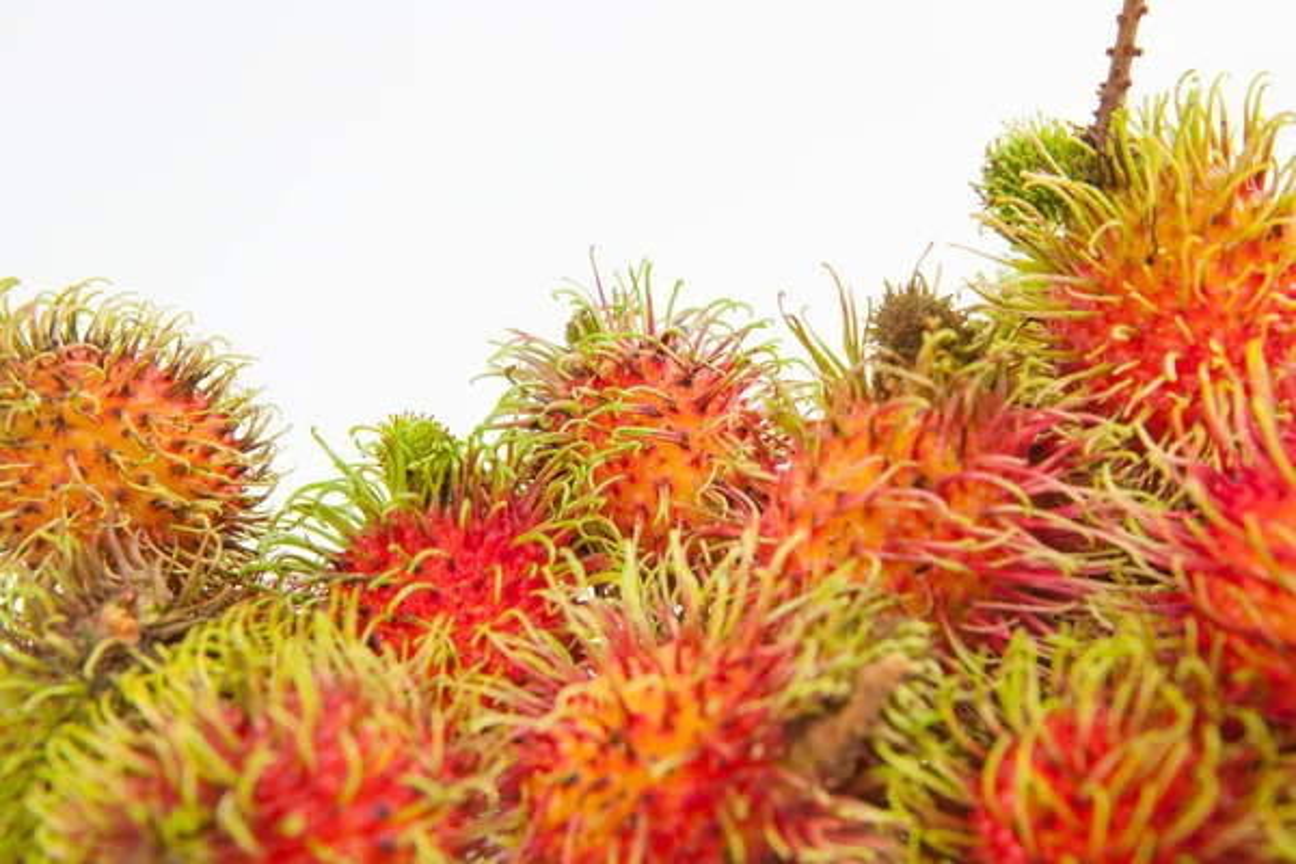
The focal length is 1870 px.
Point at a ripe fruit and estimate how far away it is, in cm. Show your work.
Position in the image: (439, 538)
Edge pixels: (279, 530), (586, 547)
Span in pixels = √((586 - 279)² + (547 - 530)²) = 307 px
Physical span ≈ 5.4 cm
Depth = focal length × physical span / span in pixels = 1870 × 5.4 / 307 = 32.9 cm
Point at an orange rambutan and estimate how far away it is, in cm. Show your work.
Position in the image: (938, 491)
Edge pixels: (800, 409), (1094, 586)
Span in pixels = √((1094 - 800)² + (586 - 409)²) = 343 px
Physical span ≈ 5.2 cm
Depth = focal length × physical span / span in pixels = 1870 × 5.2 / 343 = 28.3 cm
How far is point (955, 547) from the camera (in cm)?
27.8
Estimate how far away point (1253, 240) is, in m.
0.303
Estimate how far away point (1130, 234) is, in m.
0.307
